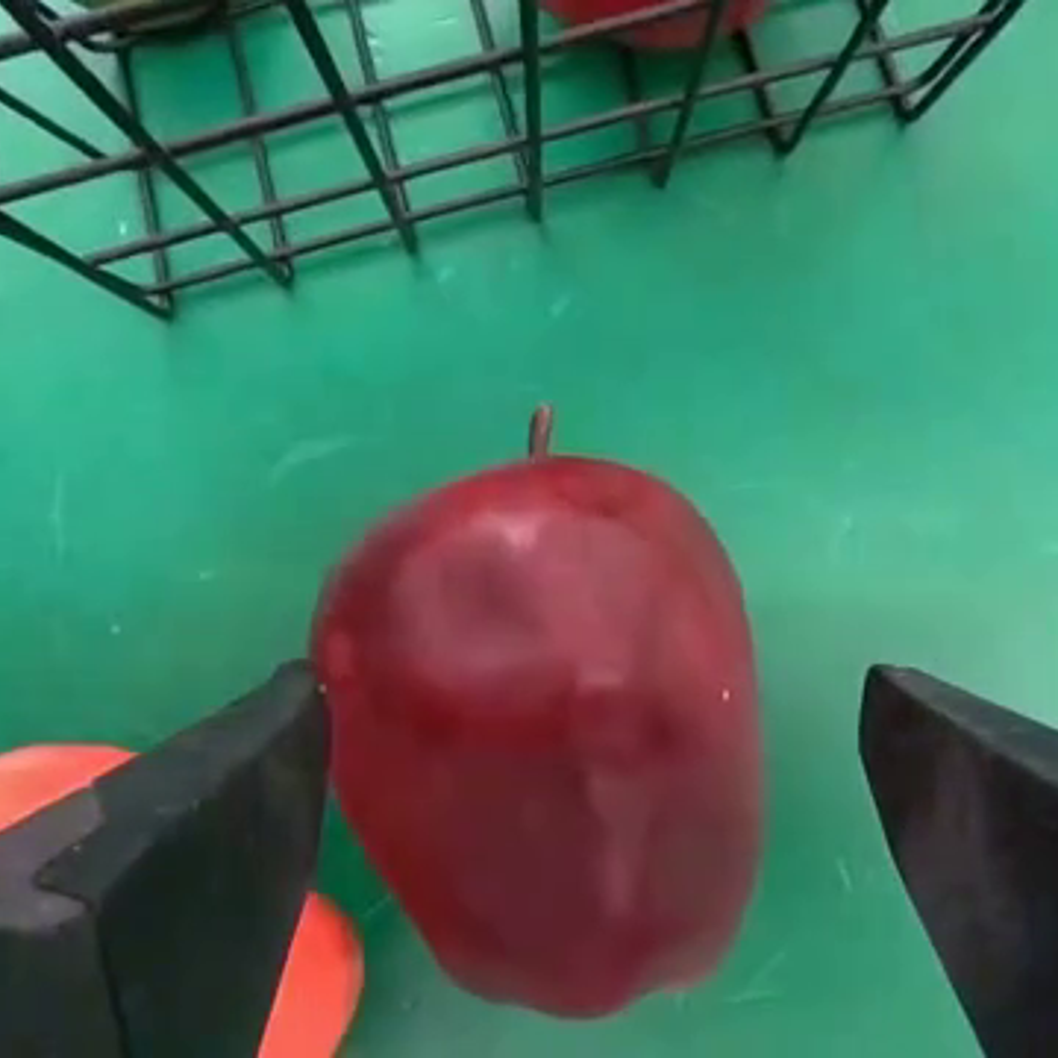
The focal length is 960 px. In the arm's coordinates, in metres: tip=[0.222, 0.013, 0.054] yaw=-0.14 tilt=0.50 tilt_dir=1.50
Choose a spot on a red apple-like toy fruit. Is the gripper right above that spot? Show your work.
Red apple-like toy fruit: at (527, 636)
Spot straight below the gripper: (600, 703)
Gap right in the image ≈ -0.008 m
Gap up in the image ≈ 0.008 m
Image right, in the arm's axes = (cos(yaw), sin(yaw)) = (cos(-0.14), sin(-0.14)) = (0.990, -0.140)
Image up, in the arm's axes = (-sin(yaw), cos(yaw)) = (0.140, 0.990)
Move = gap right × image right + gap up × image up = -0.008 × (0.990, -0.140) + 0.008 × (0.140, 0.990) = (-0.007, 0.009) m
New position = tip + move = (0.222, 0.013) + (-0.007, 0.009) = (0.215, 0.022) m
Length of the move = √((-0.007)² + 0.009²) = 0.011 m
Lined up (within 0.02 m)? 0.011 < 0.02, so yes
